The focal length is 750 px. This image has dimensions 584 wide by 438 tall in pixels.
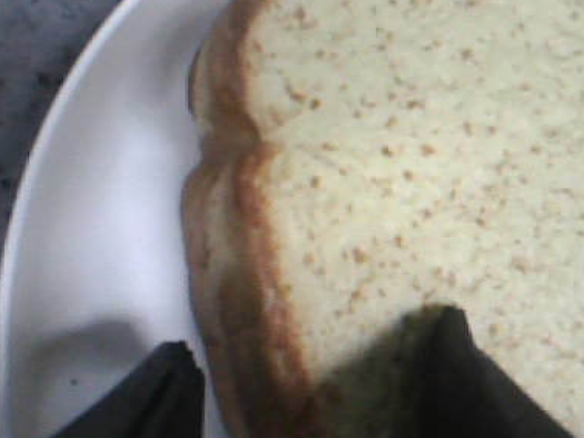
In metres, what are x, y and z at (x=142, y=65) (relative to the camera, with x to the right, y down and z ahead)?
(-0.027, -0.027, 0.137)

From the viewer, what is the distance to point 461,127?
13.4 centimetres

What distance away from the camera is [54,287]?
12.5 centimetres

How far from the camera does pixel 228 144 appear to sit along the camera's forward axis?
0.127 m

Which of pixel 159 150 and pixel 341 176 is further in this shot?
pixel 159 150

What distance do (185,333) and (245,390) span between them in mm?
24

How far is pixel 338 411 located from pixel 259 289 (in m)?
0.022

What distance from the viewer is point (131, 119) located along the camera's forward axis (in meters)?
0.139

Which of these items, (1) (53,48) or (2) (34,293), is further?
(1) (53,48)

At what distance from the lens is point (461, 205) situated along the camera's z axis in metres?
0.131

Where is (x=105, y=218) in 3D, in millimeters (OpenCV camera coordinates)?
(-33, 0, 136)

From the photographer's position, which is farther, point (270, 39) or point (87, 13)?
point (87, 13)

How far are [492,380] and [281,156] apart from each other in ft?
0.152

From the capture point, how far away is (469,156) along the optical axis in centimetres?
13.3

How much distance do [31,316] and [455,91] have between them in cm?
8.0

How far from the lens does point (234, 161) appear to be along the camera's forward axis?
12.1 cm

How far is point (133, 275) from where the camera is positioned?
0.138 m

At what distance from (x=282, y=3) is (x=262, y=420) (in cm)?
6.8

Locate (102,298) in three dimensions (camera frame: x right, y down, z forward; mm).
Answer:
(-33, 14, 135)

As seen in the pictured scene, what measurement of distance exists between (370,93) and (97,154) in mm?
48

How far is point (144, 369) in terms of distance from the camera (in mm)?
109
